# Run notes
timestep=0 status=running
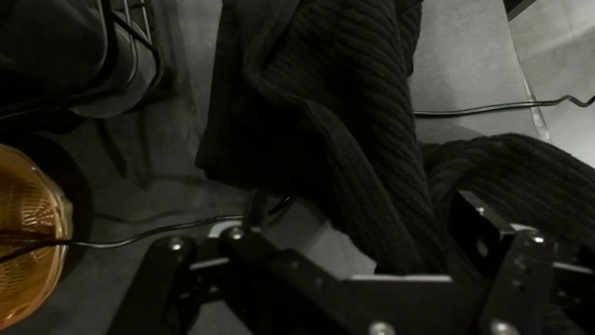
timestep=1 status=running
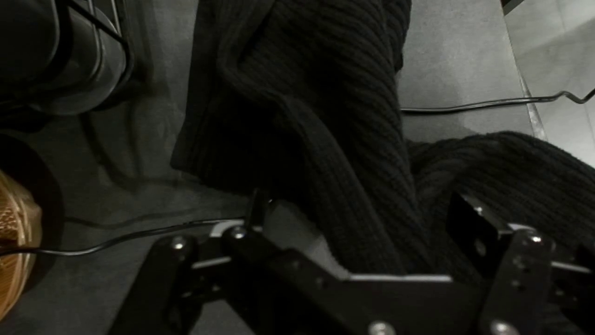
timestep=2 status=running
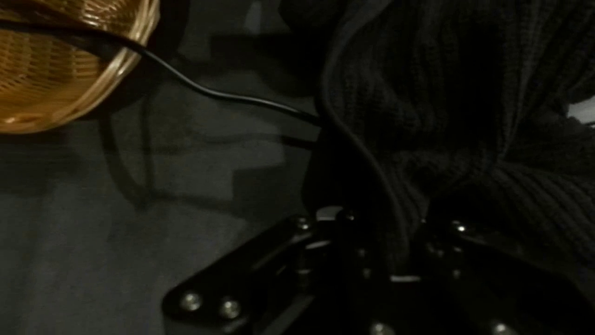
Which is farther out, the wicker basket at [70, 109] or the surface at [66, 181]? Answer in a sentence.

Measured from the camera, the farther of the wicker basket at [70, 109] and the surface at [66, 181] is the surface at [66, 181].

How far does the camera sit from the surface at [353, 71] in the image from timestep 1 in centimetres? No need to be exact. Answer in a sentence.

The surface at [353, 71] in the image from timestep 1 sits 16 centimetres from the camera.

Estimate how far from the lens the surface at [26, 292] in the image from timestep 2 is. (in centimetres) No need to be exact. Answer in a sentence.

The camera's distance to the surface at [26, 292] in the image from timestep 2 comes out to 24 centimetres.

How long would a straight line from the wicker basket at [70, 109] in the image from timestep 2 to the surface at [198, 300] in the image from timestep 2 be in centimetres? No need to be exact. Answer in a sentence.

The straight-line distance between the wicker basket at [70, 109] in the image from timestep 2 and the surface at [198, 300] in the image from timestep 2 is 14 centimetres.

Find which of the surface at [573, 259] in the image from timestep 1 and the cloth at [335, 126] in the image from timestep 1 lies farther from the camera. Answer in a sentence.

Seen from the camera, of the surface at [573, 259] in the image from timestep 1 and the cloth at [335, 126] in the image from timestep 1 the further one is the cloth at [335, 126] in the image from timestep 1.

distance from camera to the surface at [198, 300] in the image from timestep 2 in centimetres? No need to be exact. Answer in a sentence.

The camera sees the surface at [198, 300] in the image from timestep 2 at a depth of 8 centimetres.

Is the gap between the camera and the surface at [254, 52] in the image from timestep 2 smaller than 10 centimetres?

Nope

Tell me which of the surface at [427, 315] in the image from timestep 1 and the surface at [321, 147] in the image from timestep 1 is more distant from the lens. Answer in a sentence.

Of the surface at [427, 315] in the image from timestep 1 and the surface at [321, 147] in the image from timestep 1, the more remote from the camera is the surface at [321, 147] in the image from timestep 1.

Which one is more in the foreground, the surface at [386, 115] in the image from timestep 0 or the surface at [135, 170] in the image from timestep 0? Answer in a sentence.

Depth-wise, of the surface at [386, 115] in the image from timestep 0 and the surface at [135, 170] in the image from timestep 0, the nearer is the surface at [386, 115] in the image from timestep 0.

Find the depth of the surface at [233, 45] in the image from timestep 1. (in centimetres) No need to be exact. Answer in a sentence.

Judging by eye, the surface at [233, 45] in the image from timestep 1 is 21 centimetres from the camera.

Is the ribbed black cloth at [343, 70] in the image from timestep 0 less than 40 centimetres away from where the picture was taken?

Yep

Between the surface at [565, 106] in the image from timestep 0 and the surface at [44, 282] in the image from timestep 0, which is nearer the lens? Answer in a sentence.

Checking the surface at [44, 282] in the image from timestep 0 against the surface at [565, 106] in the image from timestep 0, the one with less depth is the surface at [44, 282] in the image from timestep 0.

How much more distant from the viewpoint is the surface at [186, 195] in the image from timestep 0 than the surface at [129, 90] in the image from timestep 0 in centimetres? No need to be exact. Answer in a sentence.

Along the optical axis, the surface at [186, 195] in the image from timestep 0 is offset behind the surface at [129, 90] in the image from timestep 0 by 6 centimetres.

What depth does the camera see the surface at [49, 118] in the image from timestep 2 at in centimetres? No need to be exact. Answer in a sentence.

Along the camera's viewing axis, the surface at [49, 118] in the image from timestep 2 is 17 centimetres out.

